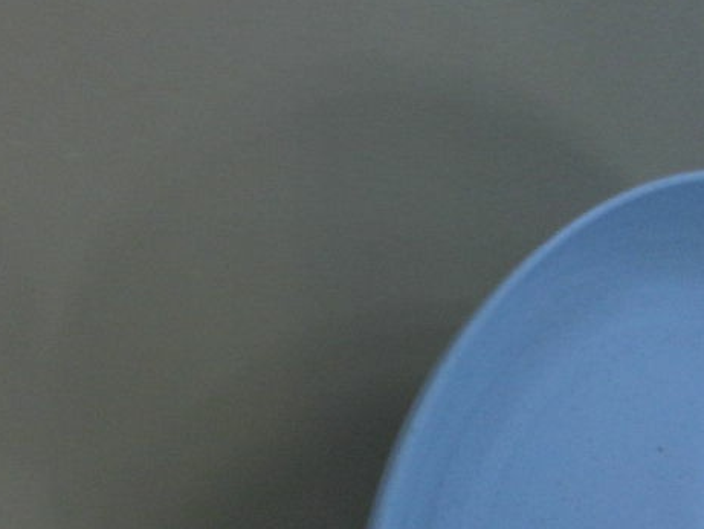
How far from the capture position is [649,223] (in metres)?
0.18

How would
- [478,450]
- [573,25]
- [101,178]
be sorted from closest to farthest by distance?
[478,450] < [101,178] < [573,25]

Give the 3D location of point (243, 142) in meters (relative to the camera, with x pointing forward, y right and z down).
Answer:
(0.215, -0.033, -0.037)

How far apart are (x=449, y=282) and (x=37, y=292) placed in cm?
12.9

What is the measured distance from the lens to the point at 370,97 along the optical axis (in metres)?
0.23

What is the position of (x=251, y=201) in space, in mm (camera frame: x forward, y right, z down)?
(216, -31, -19)

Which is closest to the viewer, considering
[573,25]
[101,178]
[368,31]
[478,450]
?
[478,450]

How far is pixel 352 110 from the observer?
229mm

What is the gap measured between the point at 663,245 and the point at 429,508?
9.0 cm

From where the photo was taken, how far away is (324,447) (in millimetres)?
223

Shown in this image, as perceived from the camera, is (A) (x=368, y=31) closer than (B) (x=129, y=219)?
No

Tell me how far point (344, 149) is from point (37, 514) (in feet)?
0.46

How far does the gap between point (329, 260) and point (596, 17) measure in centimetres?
13.5

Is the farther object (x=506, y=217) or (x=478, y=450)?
(x=506, y=217)

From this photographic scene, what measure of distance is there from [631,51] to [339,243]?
0.14 metres

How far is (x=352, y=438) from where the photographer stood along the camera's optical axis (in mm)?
226

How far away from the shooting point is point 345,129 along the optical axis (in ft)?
0.75

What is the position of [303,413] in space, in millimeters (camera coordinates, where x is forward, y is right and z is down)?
(221, -15, 47)

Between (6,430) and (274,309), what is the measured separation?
0.08m

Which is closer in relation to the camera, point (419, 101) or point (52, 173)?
point (52, 173)

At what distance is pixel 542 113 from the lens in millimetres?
255

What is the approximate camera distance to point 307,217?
0.22 m

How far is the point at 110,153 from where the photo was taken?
201mm
